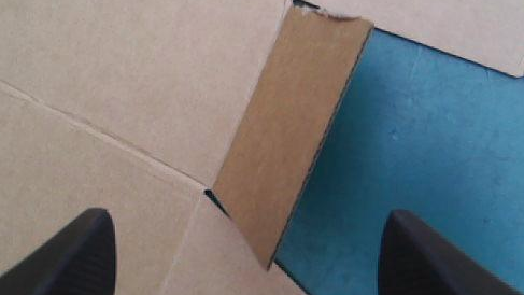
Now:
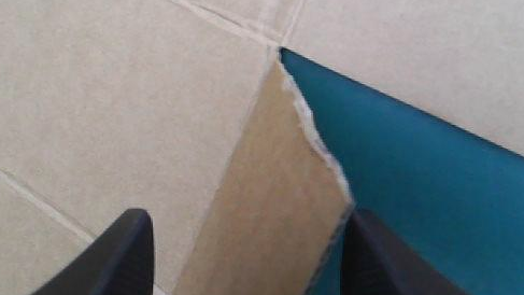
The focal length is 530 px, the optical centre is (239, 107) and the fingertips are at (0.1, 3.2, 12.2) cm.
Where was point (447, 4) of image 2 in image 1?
out of view
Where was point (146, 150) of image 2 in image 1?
[191, 81]
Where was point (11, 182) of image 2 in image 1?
[71, 120]
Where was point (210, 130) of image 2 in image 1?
[241, 61]
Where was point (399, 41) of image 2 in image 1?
out of view
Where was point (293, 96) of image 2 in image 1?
[314, 11]
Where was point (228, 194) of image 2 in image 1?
[260, 98]
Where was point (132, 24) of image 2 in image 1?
out of view
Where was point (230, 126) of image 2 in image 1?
[257, 56]
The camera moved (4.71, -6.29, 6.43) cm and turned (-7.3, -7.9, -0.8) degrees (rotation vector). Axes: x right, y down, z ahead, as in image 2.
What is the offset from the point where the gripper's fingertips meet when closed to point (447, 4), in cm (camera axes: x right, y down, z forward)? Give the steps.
Same point in image 1: out of view, so can't triangulate
Depth by eye ≈ 15.3 cm
Right of the camera = (x - centre x) * depth / focal length = (447 - 239) * 15.3 / 530 = 6.0 cm
Down from the camera = (y - centre y) * depth / focal length = (4 - 107) * 15.3 / 530 = -3.0 cm
Offset = (right, down, depth) - fingertips = (6.0, -3.0, 15.3) - (0.1, 3.2, 12.2) = (5.9, -6.2, 3.1) cm
Between the fingers? no
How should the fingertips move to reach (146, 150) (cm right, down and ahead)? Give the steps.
Same point in image 1: (191, 81)
Lens distortion: small
Corrected for the turn = (191, 81) rotated by (7.3, 7.9, 0.8) degrees = (265, 12)
Parallax in y = 12 - 150 = -138 px
Pixels from centre = 12 - 107 = -95 px
Depth = (focal length * move down - pixels from centre * move ahead) / parallax = (530 * (-6.29) - (-95) * 6.43) / (-138) = (-3333.7 - (-610.85)) / (-138) = -2722.85 / (-138) = 19.7 cm
Right of the camera = (x - centre x) * depth / focal length = (146 - 239) * 19.7 / 530 = -3.5 cm
Down from the camera = (y - centre y) * depth / focal length = (150 - 107) * 19.7 / 530 = 1.6 cm
Offset = (right, down, depth) - fingertips = (-3.5, 1.6, 19.7) - (0.1, 3.2, 12.2) = (-3.6, -1.6, 7.5) cm
Between the fingers? no
